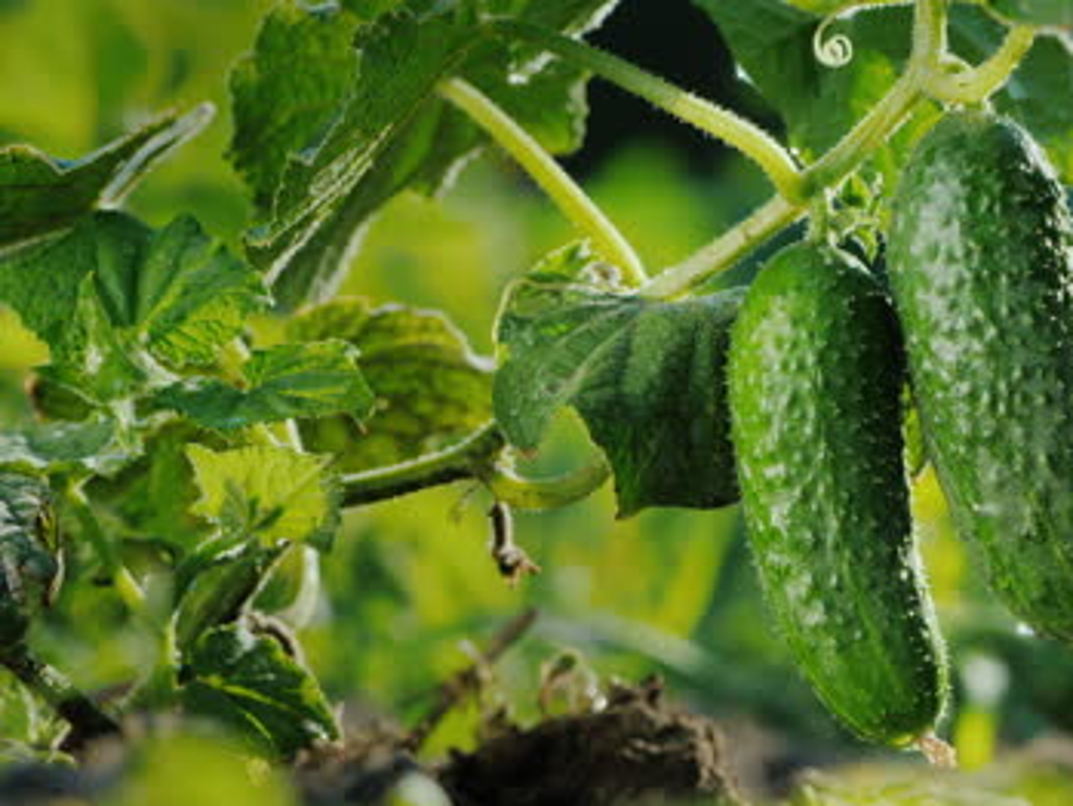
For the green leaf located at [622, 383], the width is 6 cm.
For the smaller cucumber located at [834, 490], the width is 3 cm.
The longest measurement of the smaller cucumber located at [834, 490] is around 10 cm.
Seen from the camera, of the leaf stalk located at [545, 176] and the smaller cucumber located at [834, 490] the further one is the leaf stalk.
